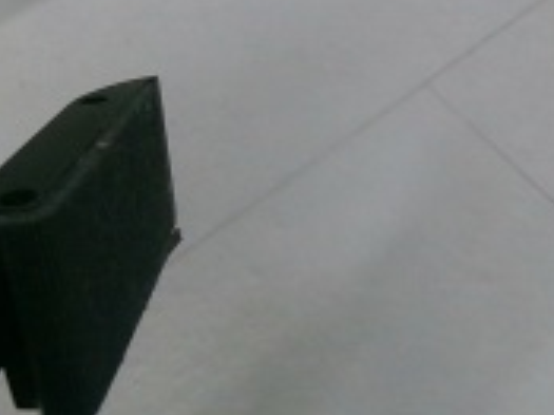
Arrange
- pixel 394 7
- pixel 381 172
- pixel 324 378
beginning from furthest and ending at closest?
pixel 394 7 > pixel 381 172 > pixel 324 378

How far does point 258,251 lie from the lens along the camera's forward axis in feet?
0.53

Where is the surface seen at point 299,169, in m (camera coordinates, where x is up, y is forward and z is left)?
(0.009, 0.170, -0.006)

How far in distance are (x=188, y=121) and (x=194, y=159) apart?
0.01m

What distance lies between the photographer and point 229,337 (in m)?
0.15

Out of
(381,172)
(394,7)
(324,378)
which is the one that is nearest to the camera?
(324,378)

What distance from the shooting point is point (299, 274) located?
15.8 centimetres

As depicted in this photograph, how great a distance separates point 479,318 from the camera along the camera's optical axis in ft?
0.49

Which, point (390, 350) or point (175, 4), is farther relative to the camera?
point (175, 4)

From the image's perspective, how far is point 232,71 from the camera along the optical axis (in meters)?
0.19

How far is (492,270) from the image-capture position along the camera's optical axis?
15.3 cm

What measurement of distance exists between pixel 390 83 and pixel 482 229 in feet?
0.15

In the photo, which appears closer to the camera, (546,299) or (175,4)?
(546,299)

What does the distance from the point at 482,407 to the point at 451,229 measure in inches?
1.61

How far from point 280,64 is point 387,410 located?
0.09 metres

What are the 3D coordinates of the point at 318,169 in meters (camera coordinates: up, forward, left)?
(0.009, 0.170, -0.010)

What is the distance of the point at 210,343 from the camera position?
153 mm

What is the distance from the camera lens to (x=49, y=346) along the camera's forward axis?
0.269ft

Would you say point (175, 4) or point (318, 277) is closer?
point (318, 277)

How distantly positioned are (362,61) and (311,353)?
8.0cm

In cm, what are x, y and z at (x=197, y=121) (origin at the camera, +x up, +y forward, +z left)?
(2.2, 18.0, 2.0)

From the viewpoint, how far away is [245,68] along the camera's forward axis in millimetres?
186

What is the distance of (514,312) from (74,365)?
0.327 ft
